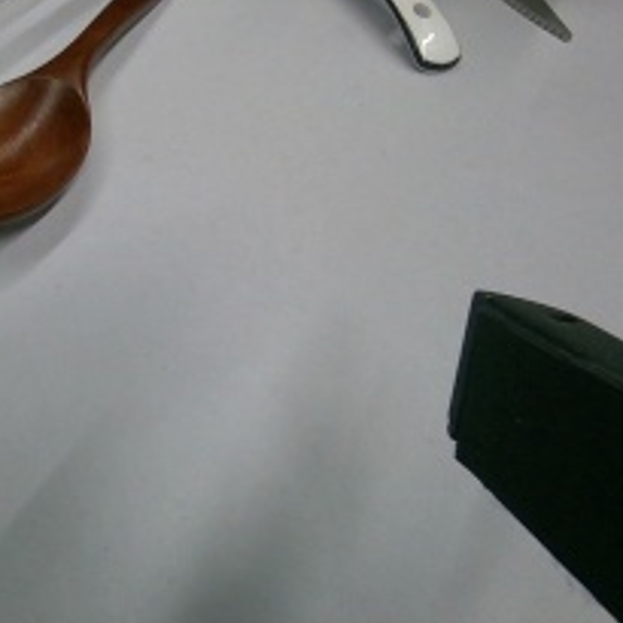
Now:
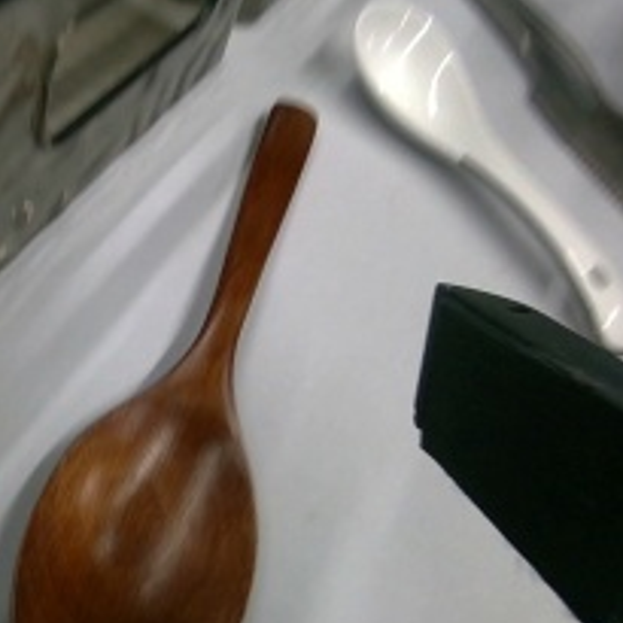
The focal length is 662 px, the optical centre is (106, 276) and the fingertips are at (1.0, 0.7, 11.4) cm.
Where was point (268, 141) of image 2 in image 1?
out of view
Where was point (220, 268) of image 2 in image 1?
[96, 16]
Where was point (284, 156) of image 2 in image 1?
out of view
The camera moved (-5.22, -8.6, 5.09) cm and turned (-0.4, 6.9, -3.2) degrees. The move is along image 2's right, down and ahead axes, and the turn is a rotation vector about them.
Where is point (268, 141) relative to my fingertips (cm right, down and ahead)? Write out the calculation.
In image 1: out of view, so can't triangulate
Depth by eye ≈ 19.8 cm
Right of the camera = (x − centre x) × depth / focal length = (268 − 106) × 19.8 / 662 = 4.8 cm
Down from the camera = (y − centre y) × depth / focal length = (141 − 276) × 19.8 / 662 = -4.0 cm
From the fingertips = (right, down, depth) − fingertips = (4.8, -4.0, 19.8) − (1.0, 0.7, 11.4) = (3.8, -4.7, 8.4) cm
Between the fingers? no
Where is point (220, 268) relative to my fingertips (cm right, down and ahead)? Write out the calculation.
In image 1: (96, 16)
Lens distortion: small
Corrected for the turn = (96, 16) rotated by (0.4, -6.9, 3.2) degrees = (31, 6)
Disparity in y = 6 − 268 = -262 px
Pixels from centre = 6 − 276 = -270 px
Depth = (focal length × move down − pixels from centre × move ahead) / disparity = (662 × (-8.6) − (-270) × 5.09) / (-262) = (-5693.2 − (-1374.3)) / (-262) = -4318.9 / (-262) = 16.5 cm
Right of the camera = (x − centre x) × depth / focal length = (220 − 106) × 16.5 / 662 = 2.8 cm
Down from the camera = (y − centre y) × depth / focal length = (268 − 276) × 16.5 / 662 = -0.2 cm
From the fingertips = (right, down, depth) − fingertips = (2.8, -0.2, 16.5) − (1.0, 0.7, 11.4) = (1.8, -0.9, 5.1) cm
Between the fingers? no
